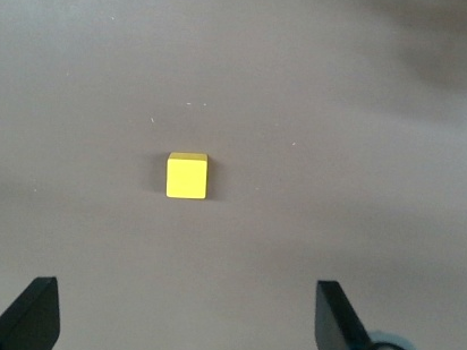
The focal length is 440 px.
Projected onto the approach axis, the distance from the fingertips to the block comes to 391 mm.
Seen from the wrist camera, the block is offset from the fingertips by 26 mm to the left.
